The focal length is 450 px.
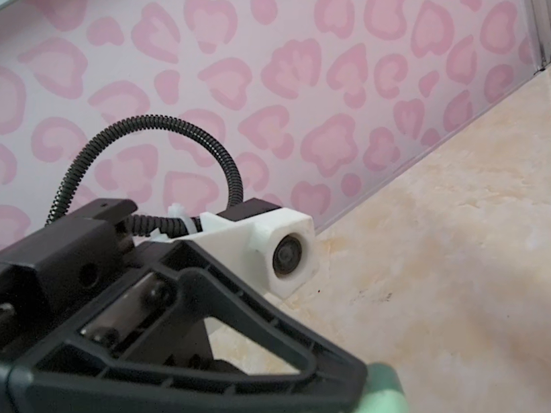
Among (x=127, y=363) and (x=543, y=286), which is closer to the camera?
(x=127, y=363)

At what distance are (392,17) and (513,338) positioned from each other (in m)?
0.441

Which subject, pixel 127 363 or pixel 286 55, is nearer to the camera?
pixel 127 363

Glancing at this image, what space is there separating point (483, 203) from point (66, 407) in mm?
459

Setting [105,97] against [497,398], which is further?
[105,97]

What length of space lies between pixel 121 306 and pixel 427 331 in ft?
1.061

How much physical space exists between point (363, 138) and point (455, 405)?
1.350 feet

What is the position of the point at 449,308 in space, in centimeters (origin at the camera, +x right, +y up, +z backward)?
(16.1, -8.8, -39.6)

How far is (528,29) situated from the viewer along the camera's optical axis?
67.0 centimetres

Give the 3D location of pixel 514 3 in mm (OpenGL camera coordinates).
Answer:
(366, 290, -649)

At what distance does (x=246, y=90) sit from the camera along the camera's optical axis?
0.597m

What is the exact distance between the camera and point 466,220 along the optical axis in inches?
18.45

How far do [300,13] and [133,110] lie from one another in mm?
236

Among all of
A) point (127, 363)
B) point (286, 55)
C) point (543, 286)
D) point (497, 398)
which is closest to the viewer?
point (127, 363)

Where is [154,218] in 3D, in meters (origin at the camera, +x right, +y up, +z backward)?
(-0.048, -0.005, -0.195)

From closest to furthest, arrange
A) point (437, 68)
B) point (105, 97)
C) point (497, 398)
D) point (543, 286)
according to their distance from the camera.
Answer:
1. point (497, 398)
2. point (543, 286)
3. point (105, 97)
4. point (437, 68)

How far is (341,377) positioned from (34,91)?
0.532 metres

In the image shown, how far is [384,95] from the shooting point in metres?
0.649

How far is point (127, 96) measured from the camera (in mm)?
564

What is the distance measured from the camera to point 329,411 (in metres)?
0.105

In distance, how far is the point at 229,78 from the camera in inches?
23.07

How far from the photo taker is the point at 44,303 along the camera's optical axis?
0.130 metres

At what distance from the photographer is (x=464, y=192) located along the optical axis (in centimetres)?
50.3
